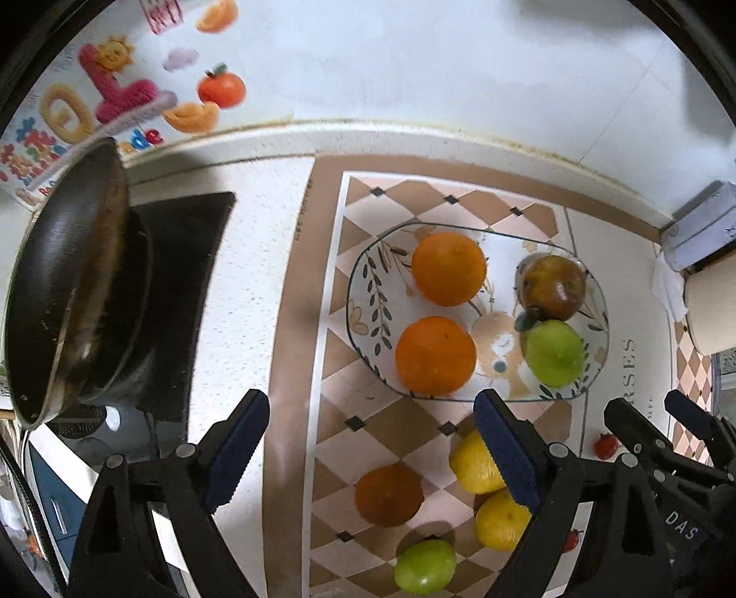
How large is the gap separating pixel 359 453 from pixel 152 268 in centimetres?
31.7

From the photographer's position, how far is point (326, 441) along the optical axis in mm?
231

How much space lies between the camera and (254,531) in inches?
8.03

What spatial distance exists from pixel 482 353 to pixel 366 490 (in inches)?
6.06

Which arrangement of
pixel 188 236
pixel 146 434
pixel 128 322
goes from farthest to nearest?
pixel 188 236, pixel 146 434, pixel 128 322

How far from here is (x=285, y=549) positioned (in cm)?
20.0

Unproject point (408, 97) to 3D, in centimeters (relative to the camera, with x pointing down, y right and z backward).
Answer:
(-22.4, 4.0, -23.0)

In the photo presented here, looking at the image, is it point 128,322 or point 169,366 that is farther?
point 169,366

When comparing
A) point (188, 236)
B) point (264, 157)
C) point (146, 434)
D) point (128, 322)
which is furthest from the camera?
point (264, 157)

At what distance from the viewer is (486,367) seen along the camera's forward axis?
23.6 cm

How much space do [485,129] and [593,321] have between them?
246 millimetres

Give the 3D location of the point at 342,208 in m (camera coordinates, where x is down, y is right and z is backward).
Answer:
(-0.112, -0.029, -0.286)

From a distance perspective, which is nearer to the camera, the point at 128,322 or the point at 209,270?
the point at 128,322

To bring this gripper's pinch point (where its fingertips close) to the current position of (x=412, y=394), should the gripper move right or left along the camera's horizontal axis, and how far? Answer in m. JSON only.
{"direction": "right", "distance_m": 0.034}

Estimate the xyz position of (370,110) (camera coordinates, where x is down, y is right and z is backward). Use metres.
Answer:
(-0.222, 0.000, -0.252)

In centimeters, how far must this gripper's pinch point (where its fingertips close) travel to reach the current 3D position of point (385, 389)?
11.7

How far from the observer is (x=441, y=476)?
0.221 meters

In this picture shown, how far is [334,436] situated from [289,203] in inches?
9.72

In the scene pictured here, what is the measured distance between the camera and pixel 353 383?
24.3 cm

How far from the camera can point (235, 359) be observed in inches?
9.79

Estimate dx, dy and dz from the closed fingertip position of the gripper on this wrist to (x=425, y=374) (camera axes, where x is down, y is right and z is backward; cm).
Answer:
(0.8, 3.9, -6.2)

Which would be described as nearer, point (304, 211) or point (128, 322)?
point (128, 322)

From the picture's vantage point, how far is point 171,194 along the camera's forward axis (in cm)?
30.2

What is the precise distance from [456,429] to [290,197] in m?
0.297

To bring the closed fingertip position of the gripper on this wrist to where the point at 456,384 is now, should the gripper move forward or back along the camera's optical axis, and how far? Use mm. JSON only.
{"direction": "forward", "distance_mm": 64}

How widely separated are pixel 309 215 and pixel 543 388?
0.291 m

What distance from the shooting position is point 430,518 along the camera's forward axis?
210mm
